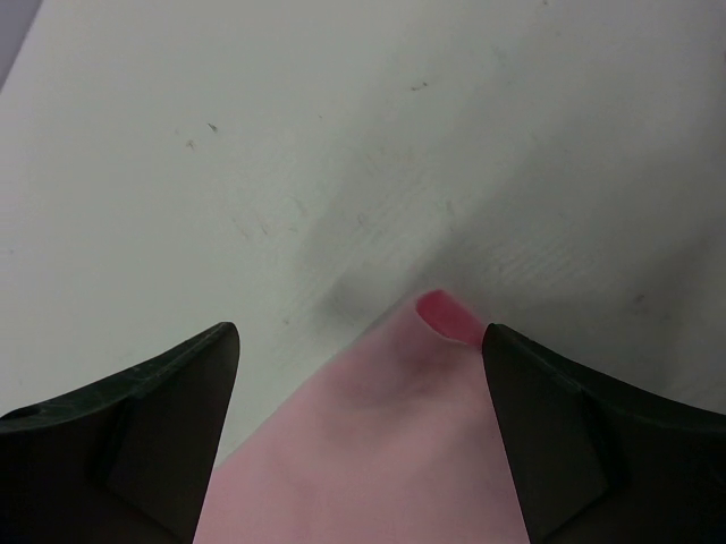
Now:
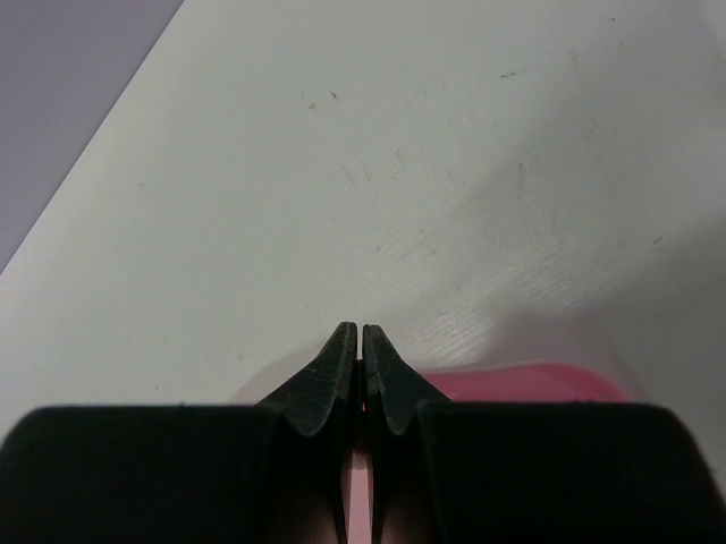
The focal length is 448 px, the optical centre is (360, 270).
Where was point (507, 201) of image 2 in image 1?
[438, 254]
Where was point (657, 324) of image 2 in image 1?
hidden
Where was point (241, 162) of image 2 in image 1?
[114, 218]
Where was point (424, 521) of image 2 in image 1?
on the gripper
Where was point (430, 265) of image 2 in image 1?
[350, 343]
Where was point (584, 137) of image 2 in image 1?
[529, 163]
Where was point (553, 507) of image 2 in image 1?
on the gripper
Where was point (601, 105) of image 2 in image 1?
[546, 118]
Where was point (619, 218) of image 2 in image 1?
[588, 271]
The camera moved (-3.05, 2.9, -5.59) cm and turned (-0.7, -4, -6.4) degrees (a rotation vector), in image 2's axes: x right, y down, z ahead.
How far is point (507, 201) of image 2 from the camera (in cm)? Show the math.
In image 1: (438, 254)
Lens distortion: small
With the camera's turn undone = (438, 254) rotated by (0.7, 4, 6.4) degrees = (472, 259)
Parallax in y = 259 - 201 = 58 px
Pixels from centre = 259 - 270 = -11 px
Depth = (focal length * move down - pixels from centre * move ahead) / parallax = (448 * 2.9 - (-11) * (-5.59)) / 58 = (1299.2 - 61.49) / 58 = 1237.71 / 58 = 21.3 cm
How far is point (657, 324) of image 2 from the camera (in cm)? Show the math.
In image 1: hidden, so can't triangulate
Estimated depth ~ 17.7 cm
